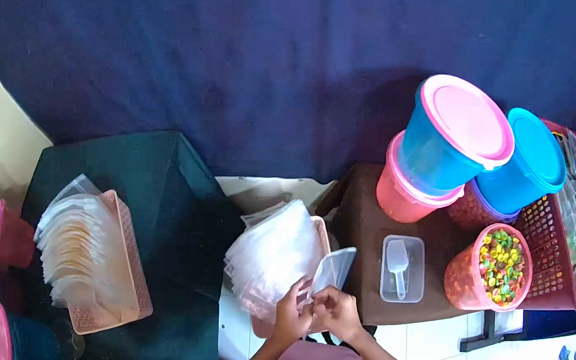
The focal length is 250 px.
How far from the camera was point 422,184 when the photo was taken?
1.570ft

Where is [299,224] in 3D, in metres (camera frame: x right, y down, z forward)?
(0.030, 0.119, 0.671)

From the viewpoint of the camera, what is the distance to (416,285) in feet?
1.749

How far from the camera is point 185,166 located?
73.6cm

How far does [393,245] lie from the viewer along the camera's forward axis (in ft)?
1.936

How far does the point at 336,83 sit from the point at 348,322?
476mm

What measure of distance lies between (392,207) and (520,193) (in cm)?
37.0

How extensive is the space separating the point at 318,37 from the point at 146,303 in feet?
2.117

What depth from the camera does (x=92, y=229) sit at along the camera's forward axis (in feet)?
1.256

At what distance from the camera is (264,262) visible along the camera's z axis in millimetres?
631

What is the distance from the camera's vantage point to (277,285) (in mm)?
628

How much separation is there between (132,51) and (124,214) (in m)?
0.390

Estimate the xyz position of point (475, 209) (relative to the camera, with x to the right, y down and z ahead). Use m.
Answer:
(0.478, 0.071, 0.511)

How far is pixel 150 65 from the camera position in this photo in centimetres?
47.9

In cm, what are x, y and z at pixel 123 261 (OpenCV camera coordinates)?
(-33.0, 16.1, 40.8)

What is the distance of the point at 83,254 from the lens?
343 mm
